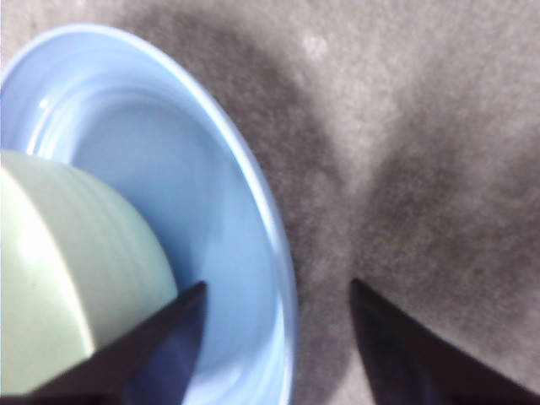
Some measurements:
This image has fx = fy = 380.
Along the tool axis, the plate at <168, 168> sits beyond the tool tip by 4.5 centimeters.
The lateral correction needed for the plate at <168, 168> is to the left.
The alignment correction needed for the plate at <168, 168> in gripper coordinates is 4.5 centimeters left and 2.9 centimeters up.
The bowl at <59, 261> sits 6.4 centimeters from the gripper's fingertips.
